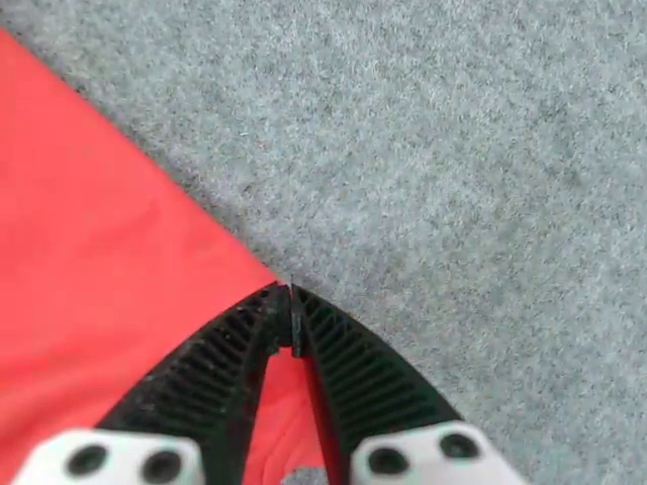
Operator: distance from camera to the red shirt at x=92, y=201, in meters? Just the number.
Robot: 0.16
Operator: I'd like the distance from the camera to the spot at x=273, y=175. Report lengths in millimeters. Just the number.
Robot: 181
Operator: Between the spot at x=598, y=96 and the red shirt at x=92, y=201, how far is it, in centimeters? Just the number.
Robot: 22
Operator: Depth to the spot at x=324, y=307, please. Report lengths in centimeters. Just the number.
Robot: 12
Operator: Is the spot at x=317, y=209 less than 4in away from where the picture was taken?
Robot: No.
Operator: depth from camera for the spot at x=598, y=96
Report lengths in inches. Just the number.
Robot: 8
